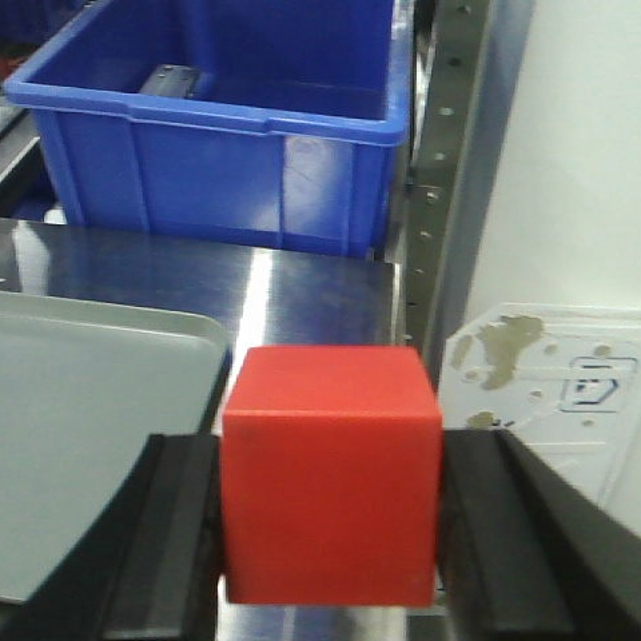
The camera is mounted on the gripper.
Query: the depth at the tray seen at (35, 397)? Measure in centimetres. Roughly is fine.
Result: That's 44 centimetres.
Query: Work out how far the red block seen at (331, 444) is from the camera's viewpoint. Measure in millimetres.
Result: 99 millimetres.
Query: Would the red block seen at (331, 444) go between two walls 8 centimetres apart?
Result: Yes
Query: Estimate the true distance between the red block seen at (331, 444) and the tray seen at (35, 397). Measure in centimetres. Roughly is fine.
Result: About 39 centimetres apart.
